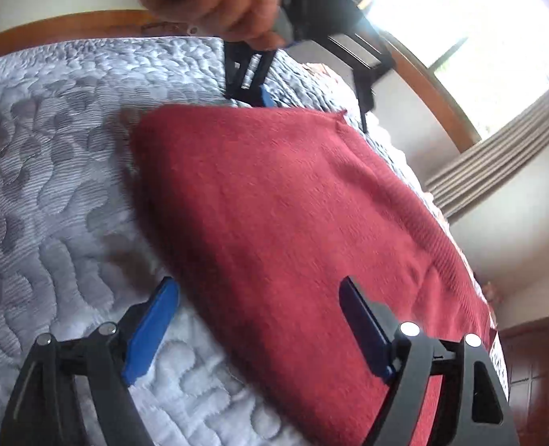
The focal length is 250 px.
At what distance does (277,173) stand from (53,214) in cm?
17.6

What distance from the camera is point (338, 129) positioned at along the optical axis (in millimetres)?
316

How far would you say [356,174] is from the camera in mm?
290

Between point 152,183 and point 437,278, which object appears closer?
point 152,183

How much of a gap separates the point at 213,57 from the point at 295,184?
0.781ft

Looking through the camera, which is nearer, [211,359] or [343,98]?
[211,359]

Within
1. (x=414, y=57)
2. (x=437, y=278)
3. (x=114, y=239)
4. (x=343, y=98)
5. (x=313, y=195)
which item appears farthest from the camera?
(x=414, y=57)

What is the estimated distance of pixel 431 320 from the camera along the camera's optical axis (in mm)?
247

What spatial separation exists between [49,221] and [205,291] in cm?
10.7

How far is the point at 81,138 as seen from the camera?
0.123 meters

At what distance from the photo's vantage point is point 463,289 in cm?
28.4

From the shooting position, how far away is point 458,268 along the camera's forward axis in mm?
296

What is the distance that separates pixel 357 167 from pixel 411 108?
158.6 cm

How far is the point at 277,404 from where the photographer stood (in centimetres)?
13.2

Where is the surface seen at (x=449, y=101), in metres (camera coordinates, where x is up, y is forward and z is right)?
(0.830, 1.235, 1.237)

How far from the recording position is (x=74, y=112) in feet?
0.416

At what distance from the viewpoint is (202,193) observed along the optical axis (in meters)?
0.157

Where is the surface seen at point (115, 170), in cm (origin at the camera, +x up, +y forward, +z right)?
(3.5, 13.8, -10.6)

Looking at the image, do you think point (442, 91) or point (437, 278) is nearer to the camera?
point (437, 278)

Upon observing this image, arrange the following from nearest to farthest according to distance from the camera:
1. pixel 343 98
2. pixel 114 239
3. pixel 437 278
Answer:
pixel 114 239 → pixel 437 278 → pixel 343 98

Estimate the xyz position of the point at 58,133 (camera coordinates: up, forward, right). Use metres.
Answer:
(0.061, 0.111, -0.147)

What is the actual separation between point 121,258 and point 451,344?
0.166 meters

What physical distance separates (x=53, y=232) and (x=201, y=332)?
10.6cm
